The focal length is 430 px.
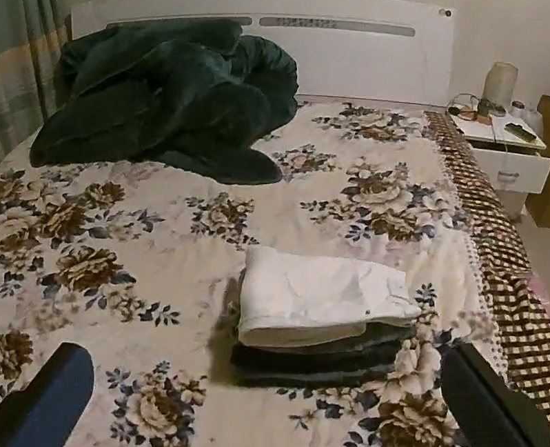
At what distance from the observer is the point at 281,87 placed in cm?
171.7

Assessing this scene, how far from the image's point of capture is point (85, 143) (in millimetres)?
1334

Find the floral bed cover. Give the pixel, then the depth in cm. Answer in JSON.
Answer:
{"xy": [124, 250], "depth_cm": 102.8}

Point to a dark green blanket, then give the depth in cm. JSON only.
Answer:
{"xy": [172, 98], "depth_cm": 127.7}

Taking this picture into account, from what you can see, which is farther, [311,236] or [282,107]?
[282,107]

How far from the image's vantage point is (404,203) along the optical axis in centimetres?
123.4

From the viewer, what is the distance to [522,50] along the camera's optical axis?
5.778 feet

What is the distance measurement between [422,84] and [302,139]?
0.782 m

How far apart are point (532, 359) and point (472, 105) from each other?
4.937 ft

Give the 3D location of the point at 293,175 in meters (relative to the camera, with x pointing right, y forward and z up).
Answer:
(0.058, 1.337, 0.151)

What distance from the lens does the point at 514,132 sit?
5.799 feet

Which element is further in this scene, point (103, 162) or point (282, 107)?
point (282, 107)

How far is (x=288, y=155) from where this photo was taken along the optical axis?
4.733 ft

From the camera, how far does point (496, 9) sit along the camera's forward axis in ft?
5.434

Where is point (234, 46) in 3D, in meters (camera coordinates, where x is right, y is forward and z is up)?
(-0.150, 1.496, 0.666)

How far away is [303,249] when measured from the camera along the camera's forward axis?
1066mm

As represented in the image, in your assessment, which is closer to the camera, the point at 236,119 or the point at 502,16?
the point at 236,119

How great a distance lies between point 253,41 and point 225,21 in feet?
0.486

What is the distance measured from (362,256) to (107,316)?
626 millimetres
